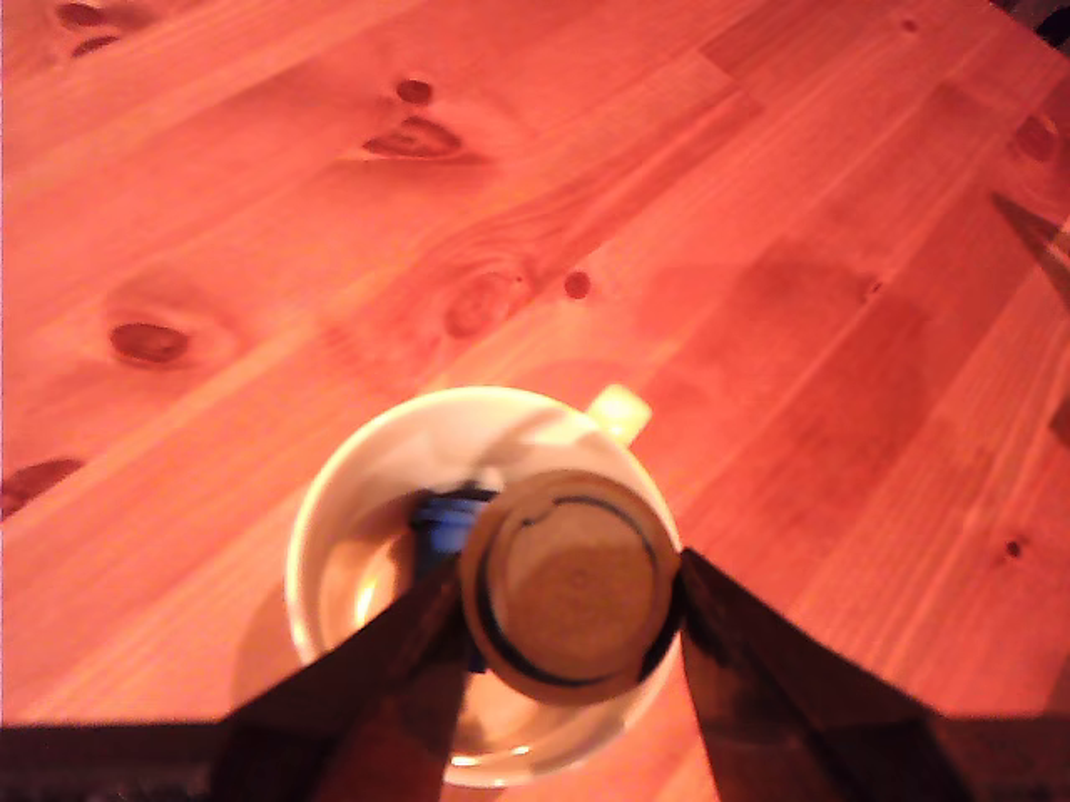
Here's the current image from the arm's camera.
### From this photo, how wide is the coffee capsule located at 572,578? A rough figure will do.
~33 mm.

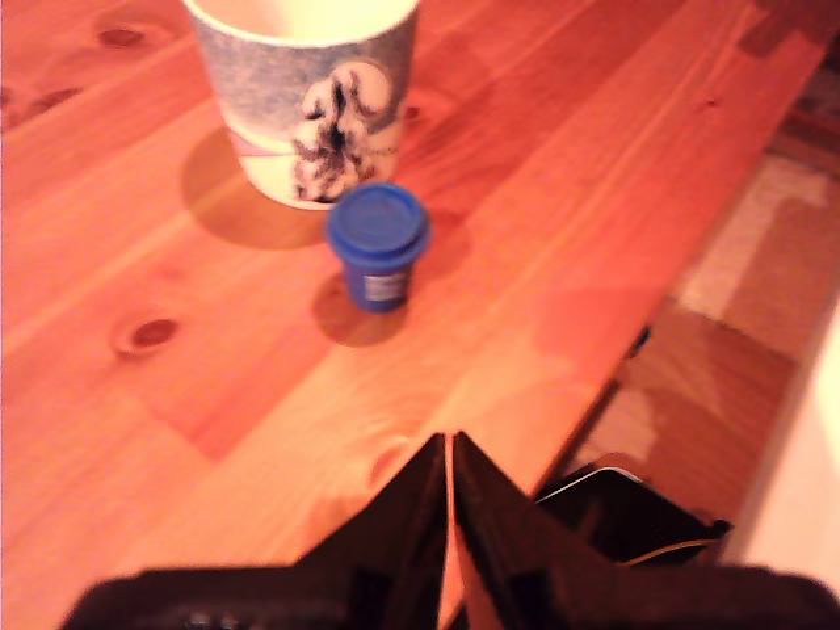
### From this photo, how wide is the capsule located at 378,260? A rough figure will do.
~33 mm.

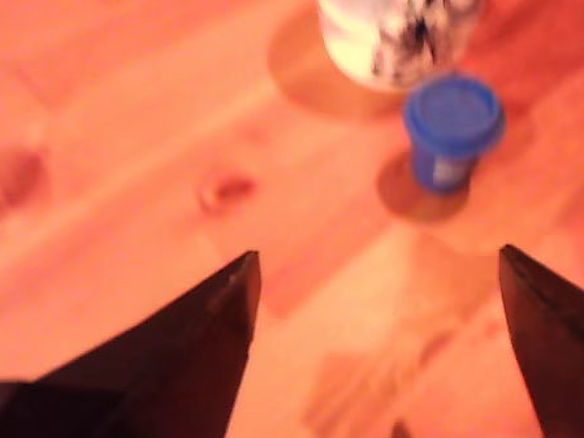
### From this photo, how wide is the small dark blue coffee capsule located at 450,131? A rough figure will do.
~34 mm.

